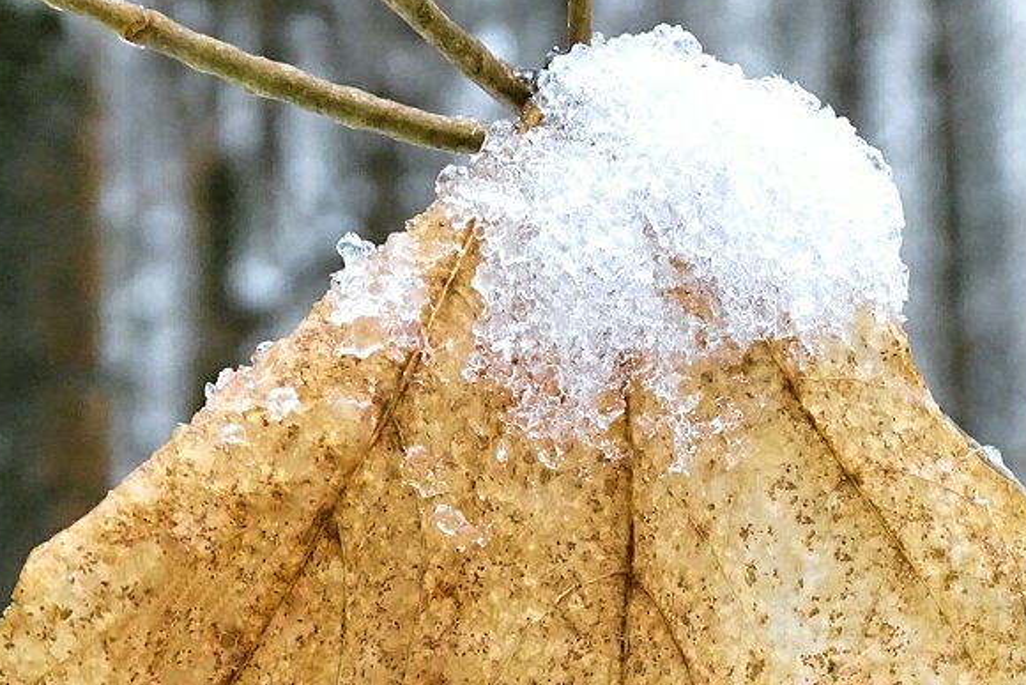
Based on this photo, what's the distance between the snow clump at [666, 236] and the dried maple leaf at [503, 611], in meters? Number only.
0.036
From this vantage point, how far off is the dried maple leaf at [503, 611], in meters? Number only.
0.192
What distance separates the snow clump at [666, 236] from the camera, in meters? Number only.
0.189
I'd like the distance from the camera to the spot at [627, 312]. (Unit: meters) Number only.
0.187
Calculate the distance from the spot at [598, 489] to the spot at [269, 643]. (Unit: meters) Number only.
0.032
